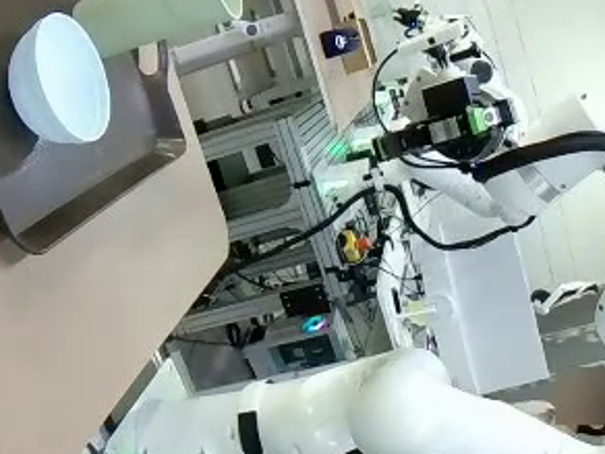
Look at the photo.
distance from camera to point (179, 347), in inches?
about 109.6 in
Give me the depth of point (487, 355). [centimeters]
about 244.9 cm
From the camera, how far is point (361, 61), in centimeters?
about 272.0 cm
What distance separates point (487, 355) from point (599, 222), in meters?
about 2.322 m
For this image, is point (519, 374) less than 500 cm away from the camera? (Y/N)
Y
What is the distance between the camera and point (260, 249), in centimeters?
about 272.8 cm
